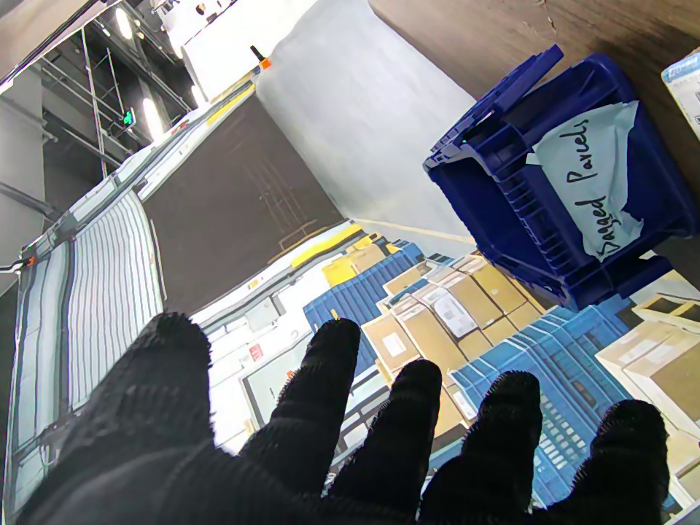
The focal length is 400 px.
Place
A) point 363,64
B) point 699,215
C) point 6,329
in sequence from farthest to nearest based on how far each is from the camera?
point 6,329, point 363,64, point 699,215

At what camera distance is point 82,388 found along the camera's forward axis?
0.775m

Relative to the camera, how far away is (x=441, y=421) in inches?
19.93

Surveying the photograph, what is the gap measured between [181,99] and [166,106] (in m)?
0.203

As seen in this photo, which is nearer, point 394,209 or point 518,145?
point 518,145

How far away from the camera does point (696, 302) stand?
48.3 centimetres

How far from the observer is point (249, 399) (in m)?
0.631

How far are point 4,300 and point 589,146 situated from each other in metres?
2.486

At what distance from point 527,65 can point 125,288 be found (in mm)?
862

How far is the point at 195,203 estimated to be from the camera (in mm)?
937

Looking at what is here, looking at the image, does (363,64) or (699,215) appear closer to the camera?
(699,215)

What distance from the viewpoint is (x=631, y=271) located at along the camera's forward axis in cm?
34.1

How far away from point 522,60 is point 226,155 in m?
0.705

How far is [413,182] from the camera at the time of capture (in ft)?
2.417

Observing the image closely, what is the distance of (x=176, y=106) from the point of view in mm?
4739

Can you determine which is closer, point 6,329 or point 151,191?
point 151,191

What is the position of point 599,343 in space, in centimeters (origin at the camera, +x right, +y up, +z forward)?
(33.0, -10.6, 50.1)

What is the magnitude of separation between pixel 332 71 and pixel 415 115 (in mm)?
255

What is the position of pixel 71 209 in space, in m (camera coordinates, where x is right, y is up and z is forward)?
(-0.740, 0.140, 1.111)

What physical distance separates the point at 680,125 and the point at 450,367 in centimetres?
37.2

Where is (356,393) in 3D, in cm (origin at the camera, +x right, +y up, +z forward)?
(1.1, -18.6, 56.5)

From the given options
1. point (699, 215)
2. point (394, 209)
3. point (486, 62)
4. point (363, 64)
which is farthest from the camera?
point (363, 64)

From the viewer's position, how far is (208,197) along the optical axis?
930mm
